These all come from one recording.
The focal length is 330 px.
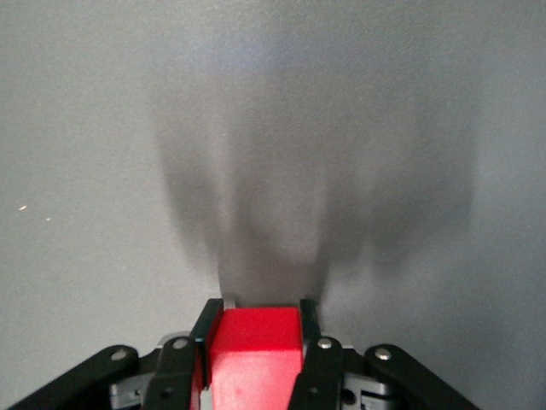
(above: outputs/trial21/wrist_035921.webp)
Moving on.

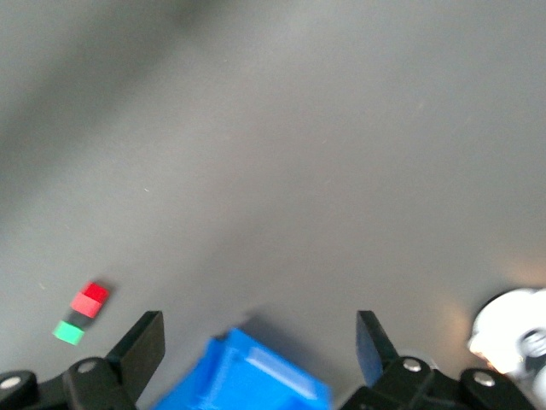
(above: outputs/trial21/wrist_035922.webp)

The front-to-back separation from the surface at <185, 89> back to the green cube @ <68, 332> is 9.9 cm.
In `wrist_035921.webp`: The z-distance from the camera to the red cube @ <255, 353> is 12.1 cm.
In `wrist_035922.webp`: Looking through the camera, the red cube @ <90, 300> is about 55.1 cm away.
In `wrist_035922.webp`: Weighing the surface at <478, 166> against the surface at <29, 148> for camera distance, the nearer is the surface at <29, 148>.
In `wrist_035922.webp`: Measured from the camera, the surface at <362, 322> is 13.6 cm away.
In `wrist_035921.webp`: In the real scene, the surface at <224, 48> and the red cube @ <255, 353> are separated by 12.0 cm, point to point.
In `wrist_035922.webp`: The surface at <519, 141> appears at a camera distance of 55.3 cm.
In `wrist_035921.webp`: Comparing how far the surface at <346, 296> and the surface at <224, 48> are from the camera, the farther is the surface at <346, 296>.
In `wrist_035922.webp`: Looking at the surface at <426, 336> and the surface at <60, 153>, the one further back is the surface at <426, 336>.
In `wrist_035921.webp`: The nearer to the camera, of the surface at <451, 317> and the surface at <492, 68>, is the surface at <492, 68>.
